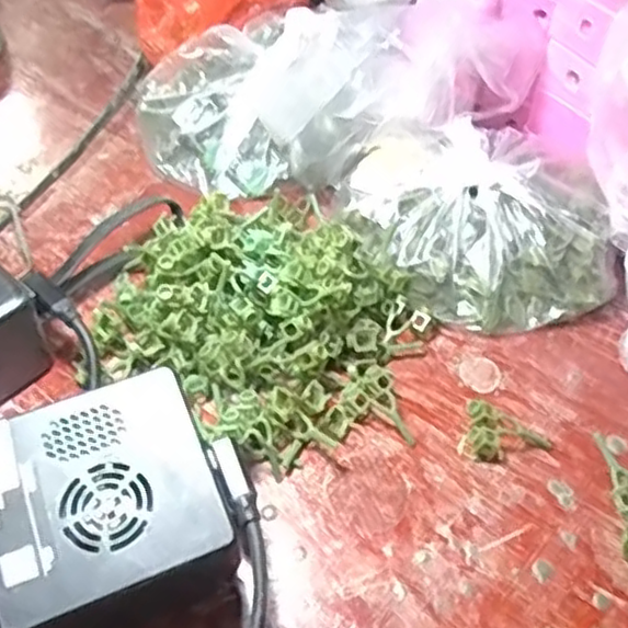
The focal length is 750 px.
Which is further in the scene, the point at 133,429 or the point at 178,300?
the point at 178,300

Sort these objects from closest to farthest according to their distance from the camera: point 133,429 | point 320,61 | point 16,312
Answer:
point 133,429
point 16,312
point 320,61

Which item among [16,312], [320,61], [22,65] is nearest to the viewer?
[16,312]

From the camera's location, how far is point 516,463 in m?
0.32

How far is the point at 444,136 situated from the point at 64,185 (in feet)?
0.73

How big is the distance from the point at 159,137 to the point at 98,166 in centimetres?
4.6

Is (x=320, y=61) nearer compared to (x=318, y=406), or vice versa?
(x=318, y=406)

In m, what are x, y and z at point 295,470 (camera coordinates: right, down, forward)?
(-0.008, 0.066, 0.318)

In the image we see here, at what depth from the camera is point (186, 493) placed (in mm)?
252

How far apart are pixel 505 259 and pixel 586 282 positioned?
4.1cm

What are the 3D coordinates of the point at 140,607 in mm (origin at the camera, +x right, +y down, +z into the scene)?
(-63, 107, 279)

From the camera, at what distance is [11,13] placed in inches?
23.14

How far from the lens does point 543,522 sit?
0.30m

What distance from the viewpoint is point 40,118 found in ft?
1.59

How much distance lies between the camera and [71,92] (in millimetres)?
503

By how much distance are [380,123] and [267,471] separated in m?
0.19

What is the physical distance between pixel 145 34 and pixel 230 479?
0.35 m

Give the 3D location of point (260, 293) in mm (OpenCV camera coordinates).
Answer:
(-24, -10, 339)

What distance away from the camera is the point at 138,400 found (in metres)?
0.27

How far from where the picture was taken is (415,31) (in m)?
0.37

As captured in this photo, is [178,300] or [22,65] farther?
[22,65]

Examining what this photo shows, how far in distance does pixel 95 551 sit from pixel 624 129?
0.29 m

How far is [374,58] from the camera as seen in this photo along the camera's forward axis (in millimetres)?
371
